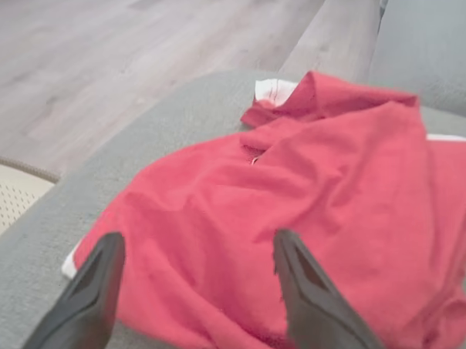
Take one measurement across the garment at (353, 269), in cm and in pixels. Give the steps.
Real span ≈ 16.7 cm
Edge pixels: (183, 148), (459, 345)
Span in pixels = sqrt((459 - 183)^2 + (345 - 148)^2) = 339 px
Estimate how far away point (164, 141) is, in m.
0.288
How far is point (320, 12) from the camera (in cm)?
172.2
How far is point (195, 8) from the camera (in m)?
1.633
